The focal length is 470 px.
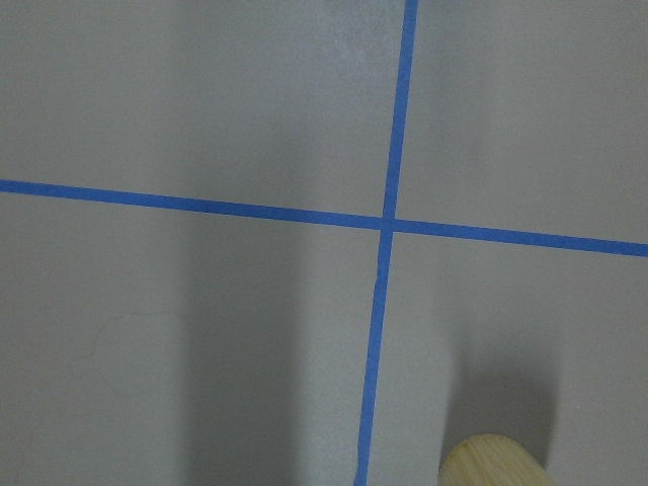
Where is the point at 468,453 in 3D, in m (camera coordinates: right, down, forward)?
(0.106, 0.157, 0.346)

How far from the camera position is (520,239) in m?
0.368

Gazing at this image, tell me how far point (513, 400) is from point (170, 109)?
35.9 cm

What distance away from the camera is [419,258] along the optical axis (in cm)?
37.1

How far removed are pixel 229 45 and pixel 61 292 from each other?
24.4 cm

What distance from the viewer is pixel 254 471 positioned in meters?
0.377

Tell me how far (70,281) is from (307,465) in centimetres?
24.4

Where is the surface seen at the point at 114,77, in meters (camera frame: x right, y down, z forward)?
(-0.172, -0.134, 0.382)

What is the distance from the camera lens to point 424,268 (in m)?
0.371

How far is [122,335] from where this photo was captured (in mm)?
382

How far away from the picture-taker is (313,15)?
375 mm

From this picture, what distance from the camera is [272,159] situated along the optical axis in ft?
1.235

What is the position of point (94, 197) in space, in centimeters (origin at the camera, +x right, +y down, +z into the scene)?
(-18.8, -3.6, 38.2)

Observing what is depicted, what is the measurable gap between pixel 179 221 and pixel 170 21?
16.3cm

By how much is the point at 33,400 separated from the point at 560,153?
47.0 cm

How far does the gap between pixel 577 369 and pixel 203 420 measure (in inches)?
11.82

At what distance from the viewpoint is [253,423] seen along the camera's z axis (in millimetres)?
377

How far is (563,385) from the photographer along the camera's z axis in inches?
14.42
